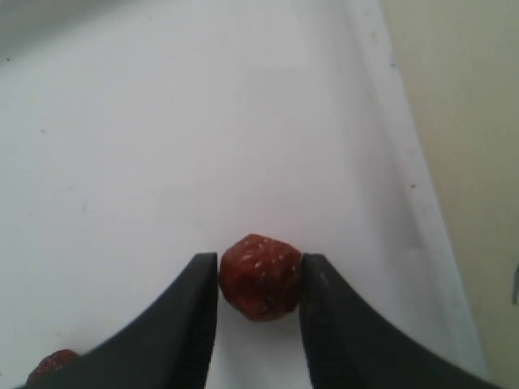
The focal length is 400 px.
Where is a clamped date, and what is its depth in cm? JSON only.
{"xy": [261, 279], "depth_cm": 11.2}
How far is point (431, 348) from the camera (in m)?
0.129
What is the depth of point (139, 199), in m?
0.135
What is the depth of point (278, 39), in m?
0.117
